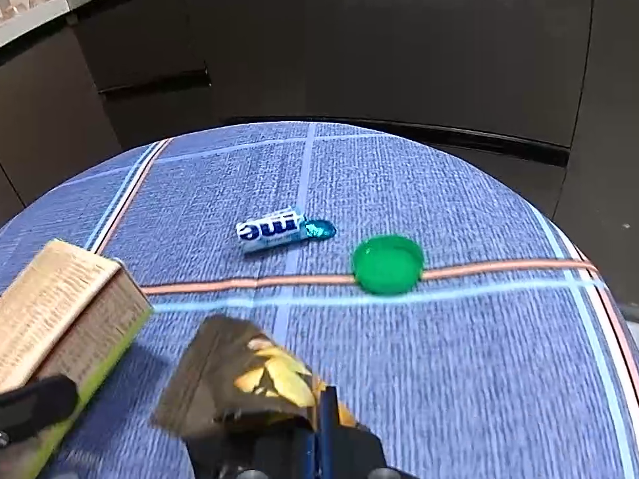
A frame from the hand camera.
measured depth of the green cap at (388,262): 8.1 in
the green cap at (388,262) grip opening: 1.4 in
